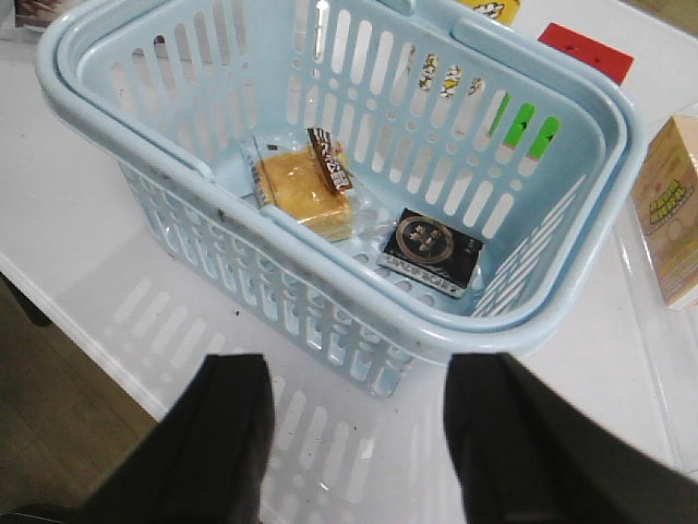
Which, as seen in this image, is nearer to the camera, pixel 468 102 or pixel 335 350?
pixel 335 350

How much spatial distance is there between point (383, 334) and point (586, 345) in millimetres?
279

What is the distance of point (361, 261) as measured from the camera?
45.6 centimetres

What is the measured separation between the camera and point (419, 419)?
1.296 feet

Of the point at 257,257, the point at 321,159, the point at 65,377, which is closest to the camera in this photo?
the point at 257,257

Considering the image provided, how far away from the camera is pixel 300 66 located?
0.460 m

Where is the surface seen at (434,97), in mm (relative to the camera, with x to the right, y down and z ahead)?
(66, -112, 397)

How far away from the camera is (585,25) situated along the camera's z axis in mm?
706

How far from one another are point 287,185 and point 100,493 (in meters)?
0.367

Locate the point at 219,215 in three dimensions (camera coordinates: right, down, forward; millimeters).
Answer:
(-59, -16, 253)

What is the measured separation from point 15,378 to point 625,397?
47.35 inches

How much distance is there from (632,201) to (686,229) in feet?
0.282

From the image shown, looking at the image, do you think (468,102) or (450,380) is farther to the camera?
(468,102)

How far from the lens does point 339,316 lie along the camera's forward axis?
12.24 inches

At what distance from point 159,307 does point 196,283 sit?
33mm

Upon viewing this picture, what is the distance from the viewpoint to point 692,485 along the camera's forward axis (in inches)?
2.61

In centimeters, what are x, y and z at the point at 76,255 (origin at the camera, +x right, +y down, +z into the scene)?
(-21.6, 0.5, 43.5)

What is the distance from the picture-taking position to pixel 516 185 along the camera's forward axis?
0.406 meters

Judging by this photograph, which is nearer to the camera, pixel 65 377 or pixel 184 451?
pixel 184 451

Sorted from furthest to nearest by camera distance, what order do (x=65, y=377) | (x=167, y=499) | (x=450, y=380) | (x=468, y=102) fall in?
(x=65, y=377) → (x=468, y=102) → (x=450, y=380) → (x=167, y=499)

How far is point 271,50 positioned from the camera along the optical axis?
0.447 m

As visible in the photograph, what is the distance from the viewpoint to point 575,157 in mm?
353

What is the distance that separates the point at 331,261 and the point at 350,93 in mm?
248
